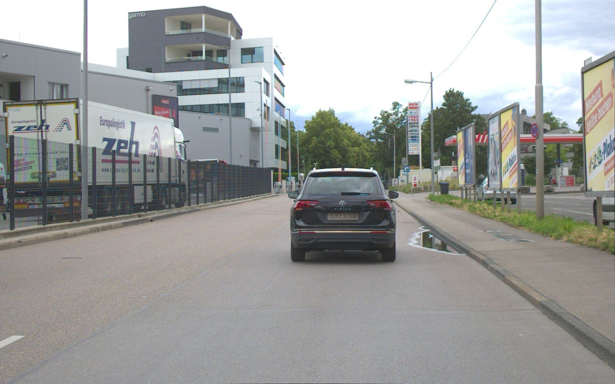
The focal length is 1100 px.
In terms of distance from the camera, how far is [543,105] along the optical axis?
2902cm

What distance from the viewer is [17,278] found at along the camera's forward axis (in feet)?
52.4

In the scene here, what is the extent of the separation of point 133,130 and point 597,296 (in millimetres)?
30388

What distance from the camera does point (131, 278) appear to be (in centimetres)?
1587

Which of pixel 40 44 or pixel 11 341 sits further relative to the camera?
pixel 40 44

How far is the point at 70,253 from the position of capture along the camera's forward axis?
69.1 feet

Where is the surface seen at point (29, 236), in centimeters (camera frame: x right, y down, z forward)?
(-606, 107, 2407)

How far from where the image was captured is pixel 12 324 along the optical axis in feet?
36.1

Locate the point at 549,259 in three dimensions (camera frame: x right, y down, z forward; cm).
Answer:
(395, 115, 1776)

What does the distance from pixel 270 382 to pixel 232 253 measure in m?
13.2

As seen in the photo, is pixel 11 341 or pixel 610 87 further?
pixel 610 87

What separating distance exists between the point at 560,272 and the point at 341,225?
3685mm

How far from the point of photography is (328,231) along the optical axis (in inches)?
694

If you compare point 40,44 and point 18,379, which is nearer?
point 18,379

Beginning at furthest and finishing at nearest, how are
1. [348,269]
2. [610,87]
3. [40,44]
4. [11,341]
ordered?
[40,44], [610,87], [348,269], [11,341]

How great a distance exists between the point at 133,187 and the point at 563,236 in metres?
16.8

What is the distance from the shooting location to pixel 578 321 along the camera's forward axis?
10.8 meters

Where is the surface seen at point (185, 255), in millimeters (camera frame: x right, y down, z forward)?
(-2214, 1243, 20284)

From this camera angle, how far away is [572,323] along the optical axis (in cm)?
1078

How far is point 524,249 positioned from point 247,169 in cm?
4898

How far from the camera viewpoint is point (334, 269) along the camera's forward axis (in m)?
17.3

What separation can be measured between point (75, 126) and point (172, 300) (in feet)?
79.5

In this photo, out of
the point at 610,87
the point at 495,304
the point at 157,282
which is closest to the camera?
the point at 495,304
